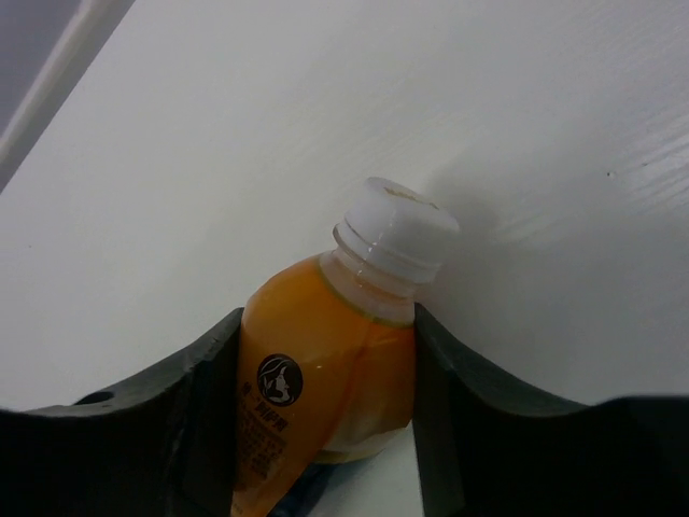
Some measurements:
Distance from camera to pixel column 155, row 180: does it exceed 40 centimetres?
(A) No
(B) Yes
(A)
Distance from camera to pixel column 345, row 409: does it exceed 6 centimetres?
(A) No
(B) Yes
(B)
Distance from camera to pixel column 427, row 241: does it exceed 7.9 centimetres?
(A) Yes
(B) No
(A)
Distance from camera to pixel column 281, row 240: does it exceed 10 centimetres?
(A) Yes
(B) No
(A)
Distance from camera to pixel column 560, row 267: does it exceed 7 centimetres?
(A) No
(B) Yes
(B)
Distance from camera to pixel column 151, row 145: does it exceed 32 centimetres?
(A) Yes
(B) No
(B)
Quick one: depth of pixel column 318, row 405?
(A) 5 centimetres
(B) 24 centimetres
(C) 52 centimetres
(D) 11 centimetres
(D)
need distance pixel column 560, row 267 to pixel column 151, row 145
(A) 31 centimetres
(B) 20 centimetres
(B)
